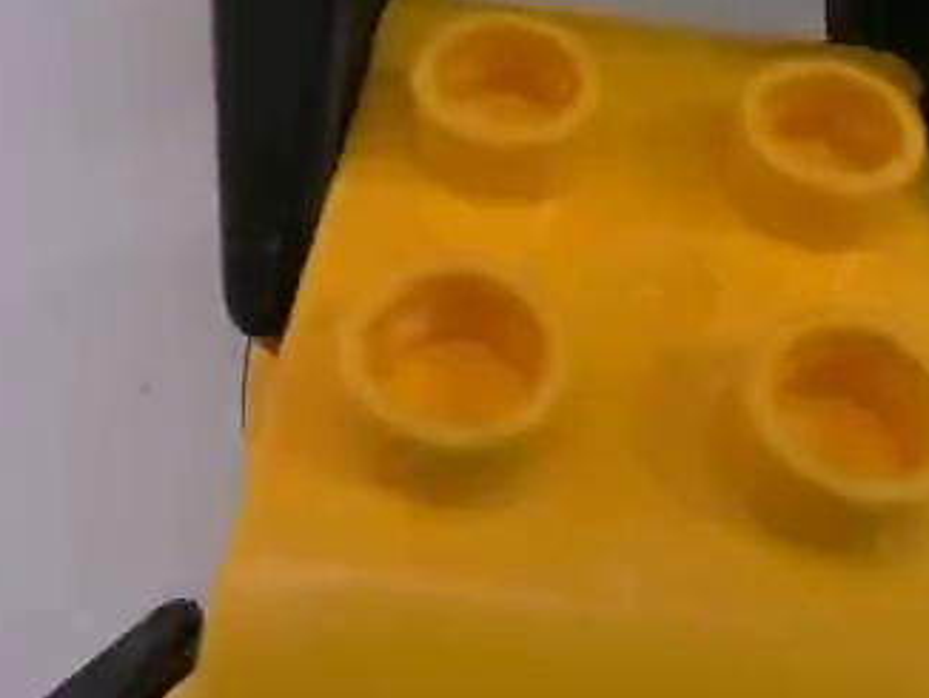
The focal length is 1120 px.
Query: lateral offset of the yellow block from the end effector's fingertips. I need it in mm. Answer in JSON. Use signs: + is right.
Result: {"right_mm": 3}
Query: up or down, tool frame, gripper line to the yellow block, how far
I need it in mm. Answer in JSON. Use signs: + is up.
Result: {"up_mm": 35}
